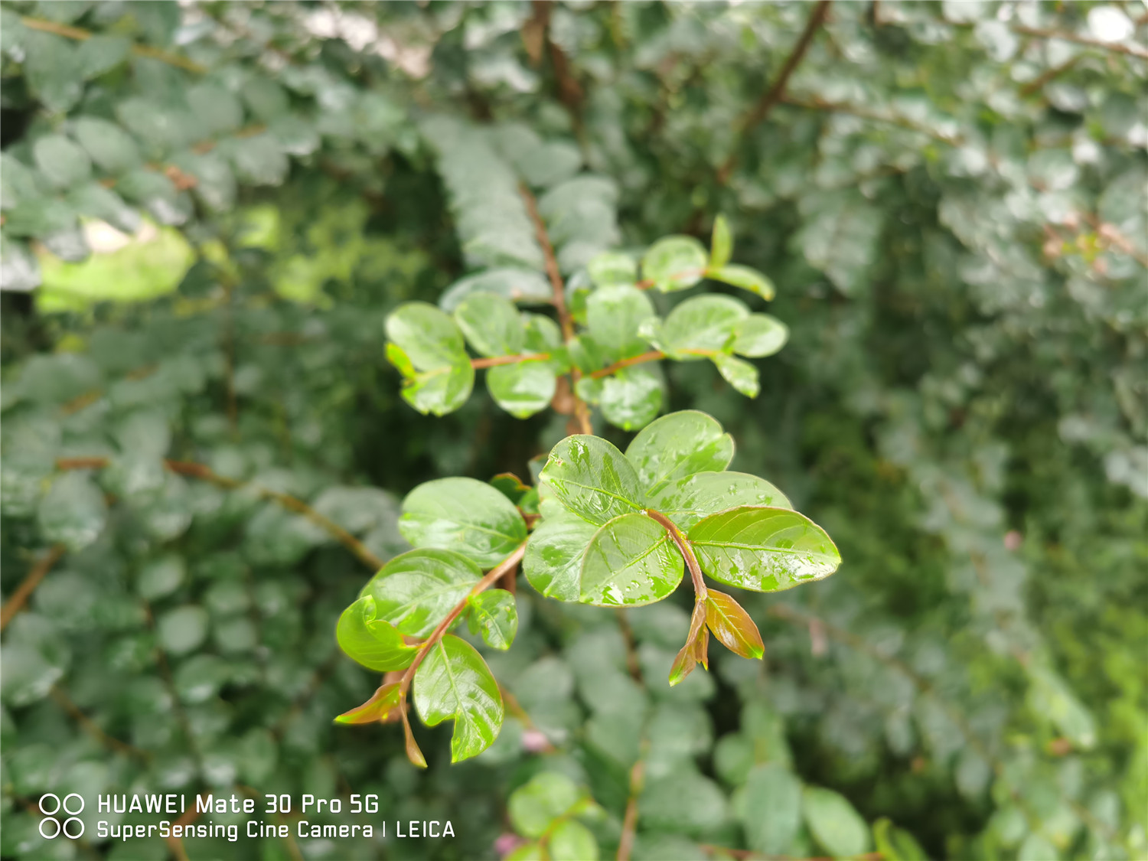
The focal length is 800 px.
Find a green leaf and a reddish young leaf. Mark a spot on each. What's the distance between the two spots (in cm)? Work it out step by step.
Green leaf: pixel (764, 548), depth ~ 23.9 cm
Reddish young leaf: pixel (693, 647), depth ~ 23.8 cm
Difference across the image ~ 3.6 cm
Depth difference = 23.9 - 23.8 = 0.1 cm
Straight-line distance = sqrt(difference across the image**2 + depth difference**2) = sqrt(3.6**2 + 0.1**2) = 3.6 cm
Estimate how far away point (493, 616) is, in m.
0.276
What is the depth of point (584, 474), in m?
0.252
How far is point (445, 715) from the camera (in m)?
0.257
